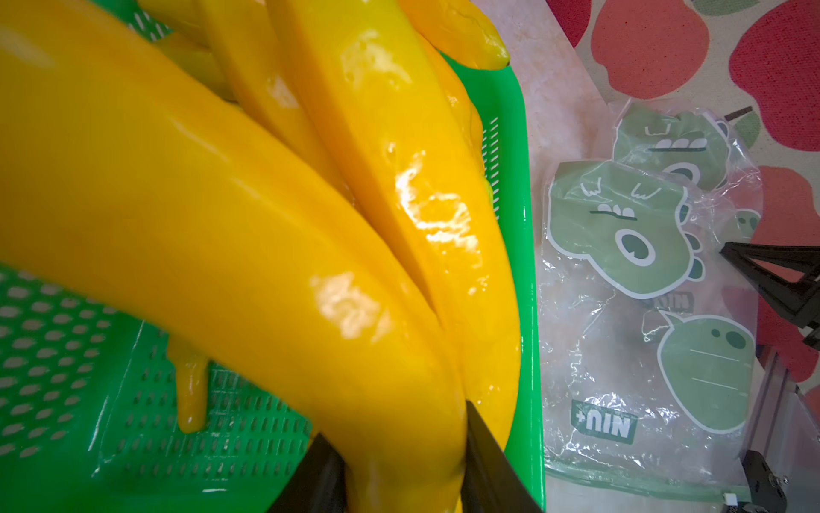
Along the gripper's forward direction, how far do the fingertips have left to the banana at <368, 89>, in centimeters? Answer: The forward offset of the banana at <368, 89> from the gripper's fingertips along the tool axis is 0.8 centimeters.
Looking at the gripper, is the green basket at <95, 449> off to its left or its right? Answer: To grasp the green basket at <95, 449>, the jaws have to slide left.
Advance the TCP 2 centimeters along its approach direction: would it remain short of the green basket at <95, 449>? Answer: yes
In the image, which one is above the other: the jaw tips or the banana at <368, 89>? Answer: The banana at <368, 89> appears above the jaw tips in the image.
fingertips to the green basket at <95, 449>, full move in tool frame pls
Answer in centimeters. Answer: Using the gripper's own axes, the move from the fingertips to the green basket at <95, 449> is 17.0 centimeters to the left, 7.3 centimeters down and 3.2 centimeters forward.
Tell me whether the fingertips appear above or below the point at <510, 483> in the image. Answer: In the image, the fingertips are above the point at <510, 483>.
